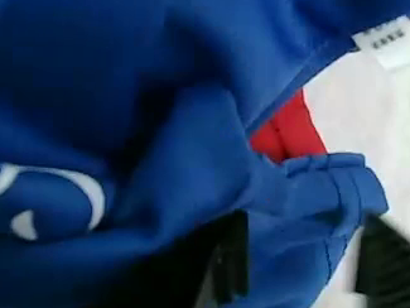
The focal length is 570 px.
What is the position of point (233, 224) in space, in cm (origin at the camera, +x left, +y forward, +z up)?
(-0.6, 12.2, -1.5)

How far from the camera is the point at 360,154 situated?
163mm

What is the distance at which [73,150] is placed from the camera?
10.7cm

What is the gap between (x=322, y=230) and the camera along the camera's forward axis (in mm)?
145

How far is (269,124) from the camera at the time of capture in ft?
0.490

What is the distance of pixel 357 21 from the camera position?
0.109 metres

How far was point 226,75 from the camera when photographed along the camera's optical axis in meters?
0.108

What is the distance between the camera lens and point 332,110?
6.34 inches

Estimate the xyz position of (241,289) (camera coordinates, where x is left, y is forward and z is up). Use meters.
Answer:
(-0.008, 0.123, -0.029)

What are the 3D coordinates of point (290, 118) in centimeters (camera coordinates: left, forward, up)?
(-2.3, 15.2, 1.0)

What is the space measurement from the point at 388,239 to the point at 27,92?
0.240ft

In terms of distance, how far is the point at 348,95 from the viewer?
0.158 m

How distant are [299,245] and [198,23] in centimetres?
6.8

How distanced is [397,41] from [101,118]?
2.40 inches

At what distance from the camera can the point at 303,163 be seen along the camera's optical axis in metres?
0.149
